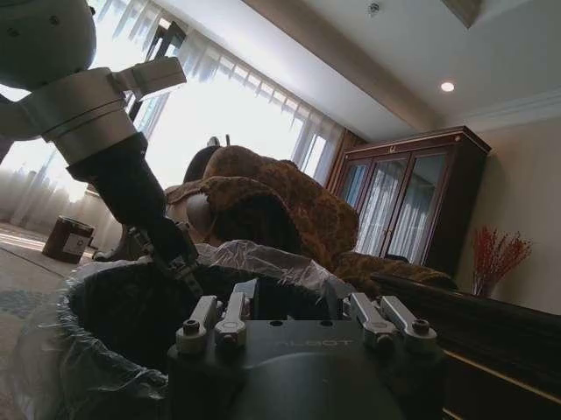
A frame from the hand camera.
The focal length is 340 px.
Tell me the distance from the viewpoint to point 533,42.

2.44 m

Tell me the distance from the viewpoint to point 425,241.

2.83 m

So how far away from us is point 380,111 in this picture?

3.63 m

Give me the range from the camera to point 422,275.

1.49 m

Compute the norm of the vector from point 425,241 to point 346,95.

1.72 m

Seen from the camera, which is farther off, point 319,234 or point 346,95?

Point 346,95

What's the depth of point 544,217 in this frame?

2.53 m

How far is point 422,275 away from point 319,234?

0.60 m

